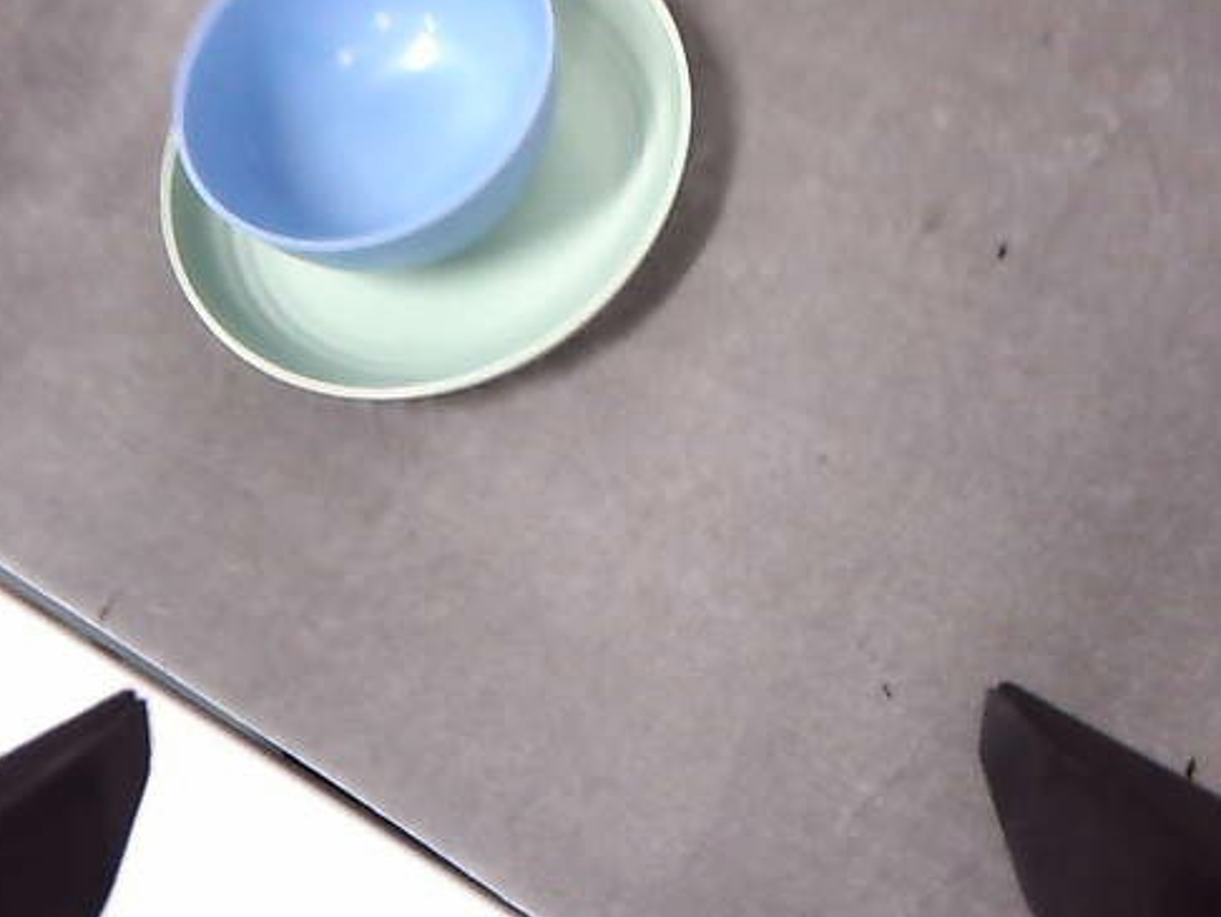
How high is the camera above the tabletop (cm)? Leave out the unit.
35.3
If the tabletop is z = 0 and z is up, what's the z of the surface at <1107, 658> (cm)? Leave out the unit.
0.0
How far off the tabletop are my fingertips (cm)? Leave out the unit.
23.0
